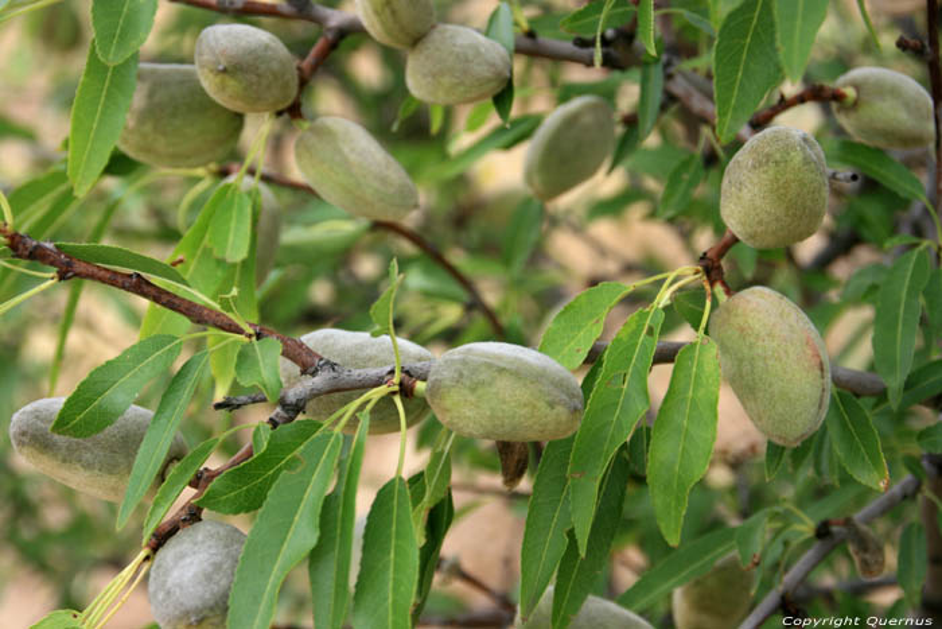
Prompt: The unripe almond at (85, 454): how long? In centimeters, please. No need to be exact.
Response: Somewhere around 4 cm.

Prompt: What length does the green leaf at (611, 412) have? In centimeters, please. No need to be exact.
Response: It's about 5 cm long.

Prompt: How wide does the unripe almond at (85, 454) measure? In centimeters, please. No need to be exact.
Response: About 2 cm across.

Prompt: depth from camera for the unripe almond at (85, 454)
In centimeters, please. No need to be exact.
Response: Roughly 34 cm from the viewpoint.

